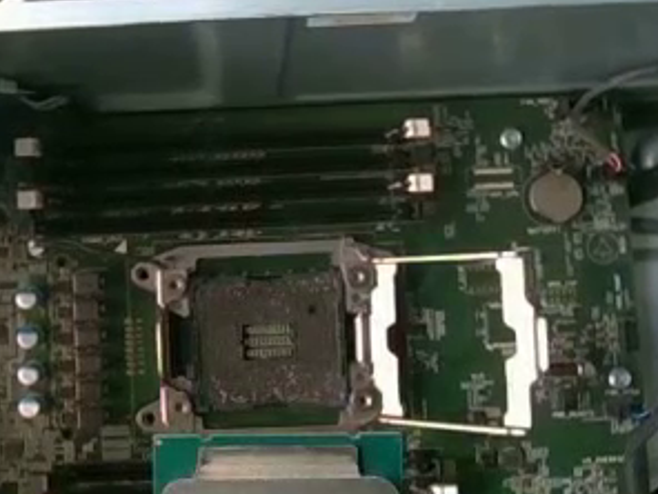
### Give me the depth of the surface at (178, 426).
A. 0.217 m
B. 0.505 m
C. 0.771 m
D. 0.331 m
D

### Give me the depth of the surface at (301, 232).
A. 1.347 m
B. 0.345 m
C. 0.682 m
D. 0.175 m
B

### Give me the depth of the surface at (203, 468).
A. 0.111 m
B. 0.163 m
B

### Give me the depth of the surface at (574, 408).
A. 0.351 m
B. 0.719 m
A

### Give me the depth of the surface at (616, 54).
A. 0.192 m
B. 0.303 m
B

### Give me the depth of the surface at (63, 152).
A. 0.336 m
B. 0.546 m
A

